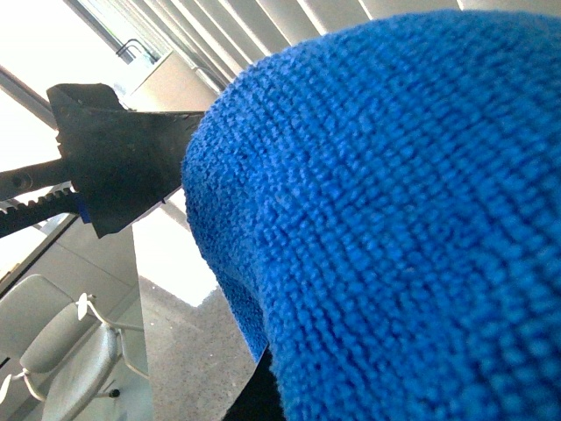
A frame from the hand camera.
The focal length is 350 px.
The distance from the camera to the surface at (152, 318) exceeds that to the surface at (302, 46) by 0.658 meters.
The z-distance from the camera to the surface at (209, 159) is 0.079 meters.
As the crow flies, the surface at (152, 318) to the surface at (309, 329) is 0.753 meters.
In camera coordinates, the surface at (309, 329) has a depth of 0.061 meters.
